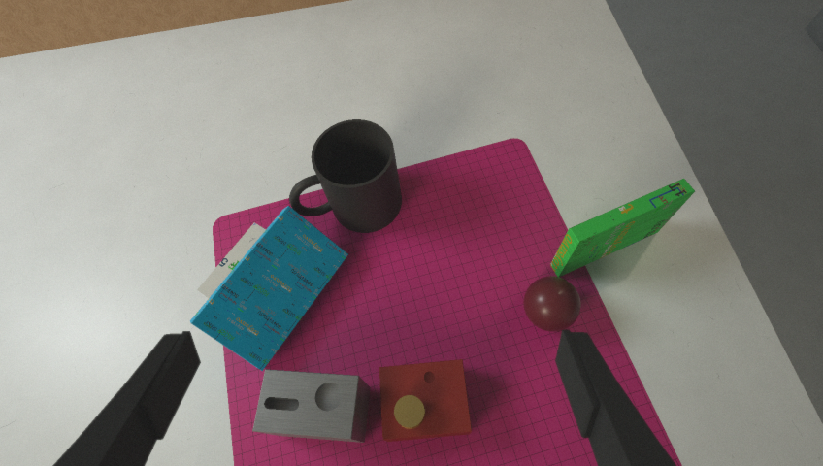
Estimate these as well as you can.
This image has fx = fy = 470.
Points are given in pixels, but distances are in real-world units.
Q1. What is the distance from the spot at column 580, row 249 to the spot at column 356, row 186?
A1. roughly 214 mm

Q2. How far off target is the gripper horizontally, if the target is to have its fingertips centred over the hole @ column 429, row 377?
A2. roughly 38 mm

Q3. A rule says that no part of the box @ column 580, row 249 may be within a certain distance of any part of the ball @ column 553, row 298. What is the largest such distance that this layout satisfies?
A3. roughly 13 mm

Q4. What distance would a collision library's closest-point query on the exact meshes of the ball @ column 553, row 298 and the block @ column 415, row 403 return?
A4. roughly 76 mm

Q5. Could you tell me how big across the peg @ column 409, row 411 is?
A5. roughly 25 mm

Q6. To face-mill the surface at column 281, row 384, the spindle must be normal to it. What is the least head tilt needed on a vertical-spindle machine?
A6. roughly 0°

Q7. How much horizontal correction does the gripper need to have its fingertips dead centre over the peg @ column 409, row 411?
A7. roughly 12 mm

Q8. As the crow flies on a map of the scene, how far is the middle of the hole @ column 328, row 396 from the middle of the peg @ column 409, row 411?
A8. roughly 66 mm

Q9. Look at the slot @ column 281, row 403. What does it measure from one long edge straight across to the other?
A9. roughly 9 mm

